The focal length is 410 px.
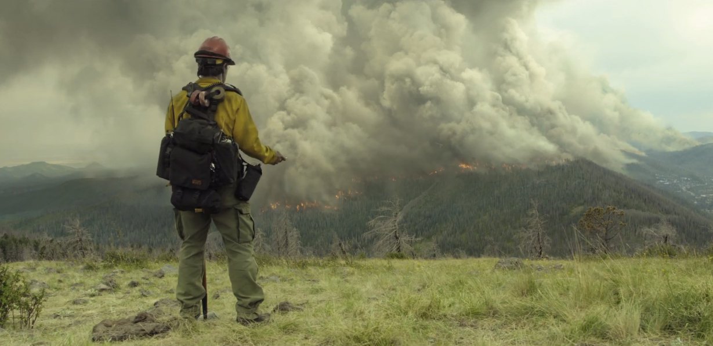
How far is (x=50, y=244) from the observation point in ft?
240

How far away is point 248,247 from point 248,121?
146cm

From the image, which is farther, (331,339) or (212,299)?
(212,299)

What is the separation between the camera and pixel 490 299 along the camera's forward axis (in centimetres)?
441

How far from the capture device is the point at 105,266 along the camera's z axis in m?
12.2

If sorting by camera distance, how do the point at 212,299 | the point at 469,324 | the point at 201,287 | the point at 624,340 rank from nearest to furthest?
the point at 624,340 → the point at 469,324 → the point at 201,287 → the point at 212,299

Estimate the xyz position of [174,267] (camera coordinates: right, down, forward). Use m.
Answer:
(-5.33, 2.79, 11.97)

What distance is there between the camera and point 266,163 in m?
4.60

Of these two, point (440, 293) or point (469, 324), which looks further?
point (440, 293)

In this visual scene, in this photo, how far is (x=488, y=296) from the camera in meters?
4.46

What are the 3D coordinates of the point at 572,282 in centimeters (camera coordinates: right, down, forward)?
(252, 128, 477)

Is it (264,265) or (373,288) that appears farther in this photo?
(264,265)

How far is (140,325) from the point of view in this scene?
4.21 meters

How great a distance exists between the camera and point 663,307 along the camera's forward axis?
3.49 meters

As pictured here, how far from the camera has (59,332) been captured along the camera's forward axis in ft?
15.1

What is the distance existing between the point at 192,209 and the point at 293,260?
31.1 ft

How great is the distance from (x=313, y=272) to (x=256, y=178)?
6314 mm

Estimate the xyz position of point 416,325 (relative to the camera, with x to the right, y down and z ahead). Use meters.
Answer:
(0.55, 1.40, 3.74)

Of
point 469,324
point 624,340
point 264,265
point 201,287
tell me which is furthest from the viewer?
point 264,265

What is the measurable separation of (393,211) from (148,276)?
101ft

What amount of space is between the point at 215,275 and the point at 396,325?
322 inches

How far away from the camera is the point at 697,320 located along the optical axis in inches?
130

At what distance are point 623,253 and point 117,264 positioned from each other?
13321mm
